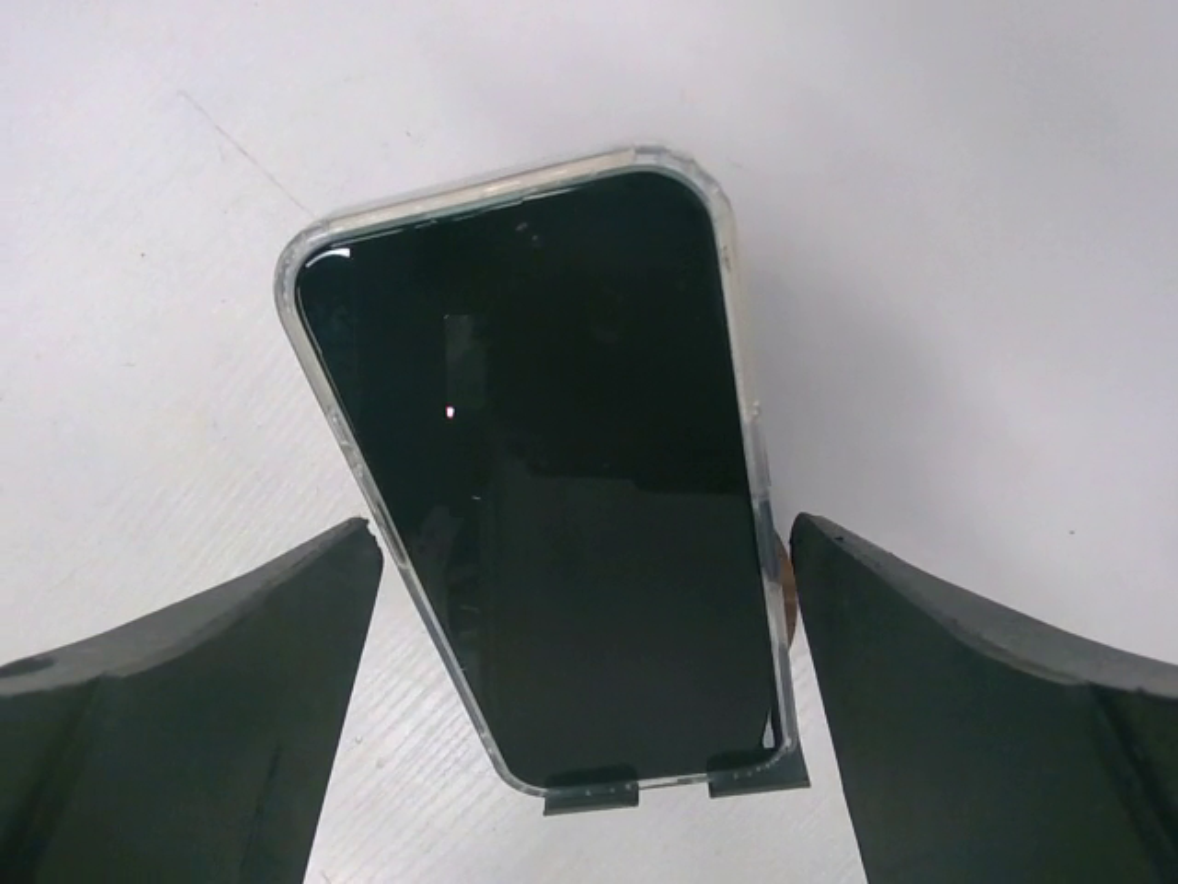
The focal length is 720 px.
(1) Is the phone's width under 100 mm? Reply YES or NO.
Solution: YES.
